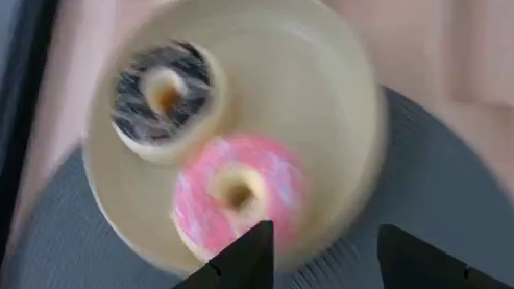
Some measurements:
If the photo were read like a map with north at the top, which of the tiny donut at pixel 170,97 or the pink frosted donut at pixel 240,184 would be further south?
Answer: the pink frosted donut
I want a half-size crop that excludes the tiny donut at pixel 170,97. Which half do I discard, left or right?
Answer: left
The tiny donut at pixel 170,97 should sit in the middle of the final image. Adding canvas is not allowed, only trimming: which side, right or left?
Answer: right
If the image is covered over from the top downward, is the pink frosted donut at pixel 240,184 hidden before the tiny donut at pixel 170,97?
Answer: no
